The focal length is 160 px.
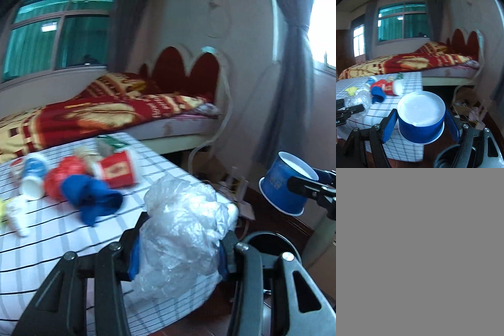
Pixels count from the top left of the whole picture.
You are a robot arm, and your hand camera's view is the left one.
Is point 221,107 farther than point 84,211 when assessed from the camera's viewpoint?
Yes

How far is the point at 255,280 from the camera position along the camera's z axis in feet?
0.148

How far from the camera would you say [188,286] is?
0.258 feet

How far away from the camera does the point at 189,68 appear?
112.7 centimetres

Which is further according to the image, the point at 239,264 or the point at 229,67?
the point at 229,67

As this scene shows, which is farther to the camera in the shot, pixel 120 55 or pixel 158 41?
pixel 120 55

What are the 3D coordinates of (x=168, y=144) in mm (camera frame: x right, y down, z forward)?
(0, -130, 873)

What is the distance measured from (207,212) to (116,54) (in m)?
2.202

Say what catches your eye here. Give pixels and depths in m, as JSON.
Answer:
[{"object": "crumpled plastic bag", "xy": [182, 230], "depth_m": 0.081}]

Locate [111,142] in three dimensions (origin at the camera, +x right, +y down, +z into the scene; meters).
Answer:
(-0.130, -0.060, 0.346)

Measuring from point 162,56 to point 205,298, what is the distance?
1886mm

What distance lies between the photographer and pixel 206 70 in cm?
99.5

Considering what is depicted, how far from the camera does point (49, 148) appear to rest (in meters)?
0.467

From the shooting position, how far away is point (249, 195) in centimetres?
96.9

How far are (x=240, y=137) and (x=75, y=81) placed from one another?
1.922 meters

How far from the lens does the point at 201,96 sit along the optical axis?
93.2 cm

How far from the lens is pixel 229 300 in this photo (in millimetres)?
402

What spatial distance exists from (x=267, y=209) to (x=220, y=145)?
22.61 inches
